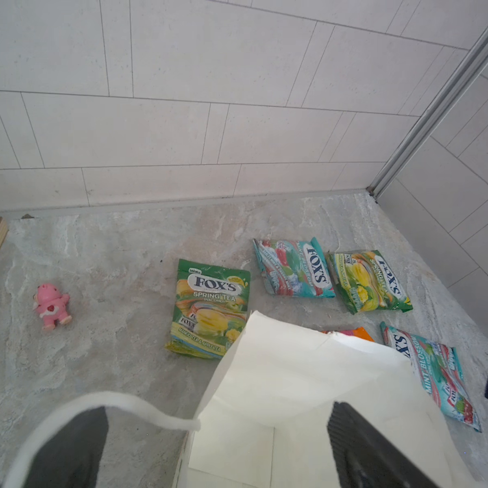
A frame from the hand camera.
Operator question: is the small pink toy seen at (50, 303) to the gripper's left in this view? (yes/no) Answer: Yes
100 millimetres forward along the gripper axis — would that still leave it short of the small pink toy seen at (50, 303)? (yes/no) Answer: Yes
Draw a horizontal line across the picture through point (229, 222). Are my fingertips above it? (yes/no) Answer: No.
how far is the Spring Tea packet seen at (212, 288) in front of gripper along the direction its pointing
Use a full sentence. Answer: Along the tool axis, the Spring Tea packet seen at (212, 288) sits beyond the tool tip by 13.7 inches.
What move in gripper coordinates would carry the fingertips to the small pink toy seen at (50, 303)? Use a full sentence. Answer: The fingertips will meet the small pink toy seen at (50, 303) after a gripper-frame move of 9.4 inches to the left, 5.6 inches down and 10.6 inches forward.
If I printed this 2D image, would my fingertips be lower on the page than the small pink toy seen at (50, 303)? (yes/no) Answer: Yes.
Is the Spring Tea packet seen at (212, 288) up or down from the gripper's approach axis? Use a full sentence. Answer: To aim directly at the Spring Tea packet seen at (212, 288), the end effector must shift, in its own frame, down.
